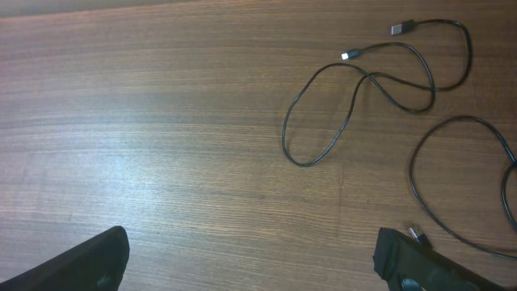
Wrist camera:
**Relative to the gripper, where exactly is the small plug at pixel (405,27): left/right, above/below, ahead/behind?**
right: 21.6cm, up: 6.9cm, forward: 34.6cm

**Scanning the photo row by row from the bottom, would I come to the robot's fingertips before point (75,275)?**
no

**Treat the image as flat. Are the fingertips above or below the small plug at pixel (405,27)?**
below

